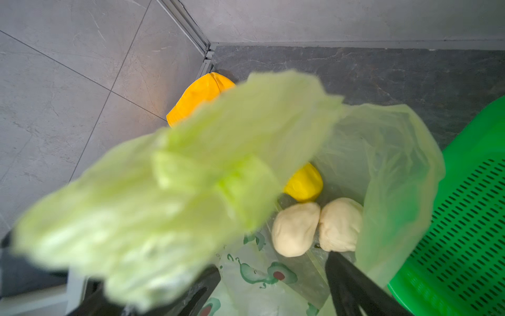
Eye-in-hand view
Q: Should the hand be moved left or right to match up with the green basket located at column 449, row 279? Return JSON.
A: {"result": "right"}
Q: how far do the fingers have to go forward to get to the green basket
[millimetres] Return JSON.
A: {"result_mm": 82}
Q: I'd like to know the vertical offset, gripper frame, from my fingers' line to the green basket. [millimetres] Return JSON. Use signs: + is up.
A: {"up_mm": -148}
